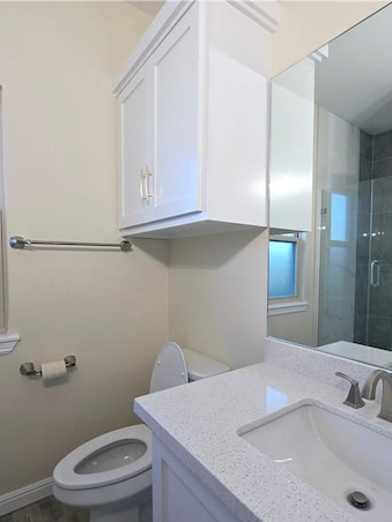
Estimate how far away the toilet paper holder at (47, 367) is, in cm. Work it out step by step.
Edge pixels: (19, 373), (76, 364)
Physical size ≈ 29.0 cm
Apparent size = √((76 − 19)² + (373 − 364)²) = 58 px
Focal length ≈ 300 px
Depth = focal length × physical size ÷ apparent size = 300 × 29.0 ÷ 58 = 150.0 cm
